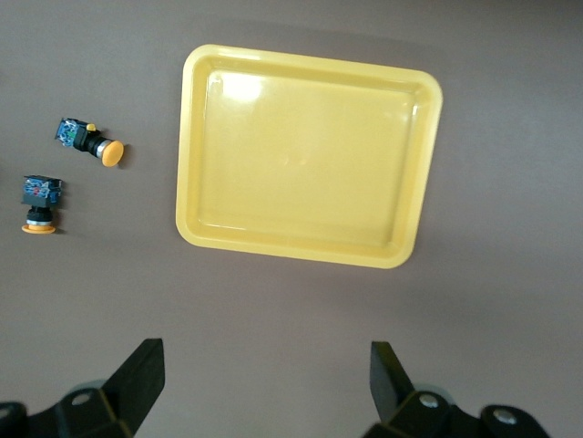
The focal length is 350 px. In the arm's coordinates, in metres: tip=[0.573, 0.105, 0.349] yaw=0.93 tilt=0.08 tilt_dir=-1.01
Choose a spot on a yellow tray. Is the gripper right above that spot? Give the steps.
Yellow tray: pixel (305, 154)
Spot straight below the gripper: (290, 215)
Error right in the picture ≈ 0.022 m
Error up in the picture ≈ 0.086 m
Picture right, in the arm's axes = (cos(yaw), sin(yaw)) = (cos(0.93), sin(0.93)) = (0.598, 0.802)
Picture up, in the arm's axes = (-sin(yaw), cos(yaw)) = (-0.802, 0.598)
Move = error right · picture right + error up · picture up = 0.022 · (0.598, 0.802) + 0.086 · (-0.802, 0.598) = (-0.056, 0.069) m
Target = tip + move = (0.573, 0.105) + (-0.056, 0.069) = (0.517, 0.174) m
Distance to move = √((-0.056)² + 0.069²) = 0.089 m
Lined up (within 0.02 m)? 0.089 ≥ 0.02, so no
